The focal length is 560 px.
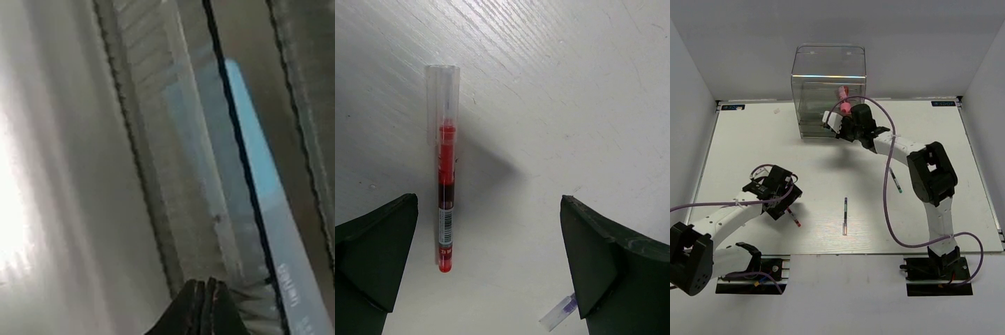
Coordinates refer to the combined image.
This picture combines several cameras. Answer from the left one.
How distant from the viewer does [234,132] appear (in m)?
0.140

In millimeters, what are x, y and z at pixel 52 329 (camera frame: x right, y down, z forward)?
(-43, 60, 209)

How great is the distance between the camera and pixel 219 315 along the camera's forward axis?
11.3cm

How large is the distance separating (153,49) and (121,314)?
0.104 metres

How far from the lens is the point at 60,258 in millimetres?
214

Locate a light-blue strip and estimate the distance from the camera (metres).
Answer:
(258,181), 0.141 metres

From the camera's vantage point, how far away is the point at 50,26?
224 millimetres

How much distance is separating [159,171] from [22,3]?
3.20 inches

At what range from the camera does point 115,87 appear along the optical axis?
230 millimetres

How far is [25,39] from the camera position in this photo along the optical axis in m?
0.220

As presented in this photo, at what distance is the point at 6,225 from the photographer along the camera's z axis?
0.680ft

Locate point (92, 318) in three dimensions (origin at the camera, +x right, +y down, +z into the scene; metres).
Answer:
(-0.029, 0.058, 0.215)

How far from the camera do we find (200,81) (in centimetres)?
14.1

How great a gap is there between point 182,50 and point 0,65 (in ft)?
0.315
